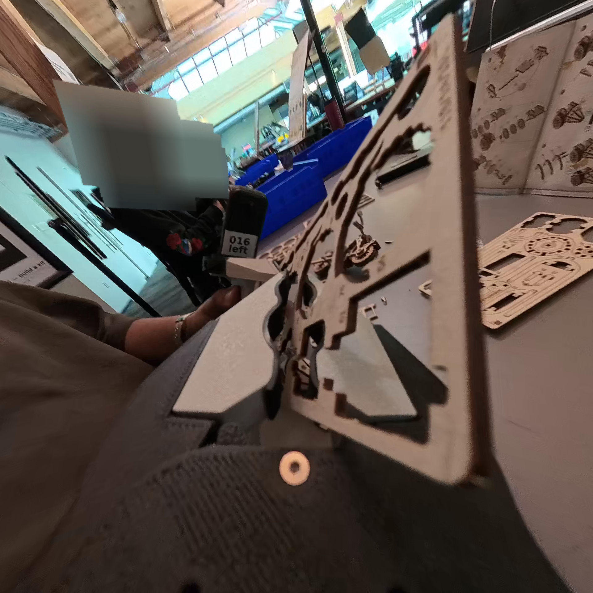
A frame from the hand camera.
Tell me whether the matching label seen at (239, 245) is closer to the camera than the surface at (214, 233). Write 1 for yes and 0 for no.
1
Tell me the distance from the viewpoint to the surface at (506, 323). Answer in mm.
Somewhere near 210 mm.
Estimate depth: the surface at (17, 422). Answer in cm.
That's 19.4 cm.
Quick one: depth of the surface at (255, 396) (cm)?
6.8 cm from the camera.
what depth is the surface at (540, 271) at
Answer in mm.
It's 227 mm away.
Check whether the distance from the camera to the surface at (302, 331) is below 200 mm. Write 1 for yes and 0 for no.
1
